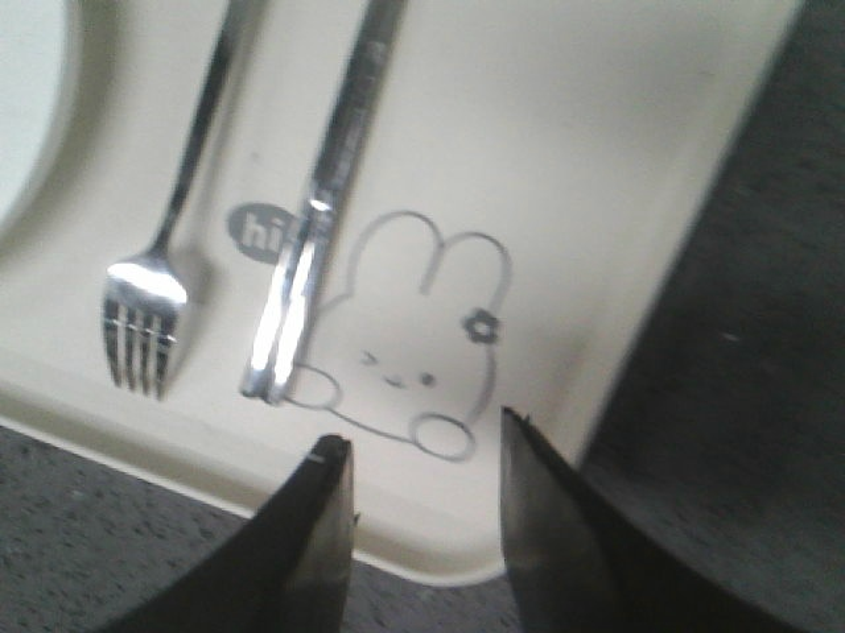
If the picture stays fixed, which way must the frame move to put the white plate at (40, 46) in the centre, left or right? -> left
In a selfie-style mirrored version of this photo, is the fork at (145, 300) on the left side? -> no
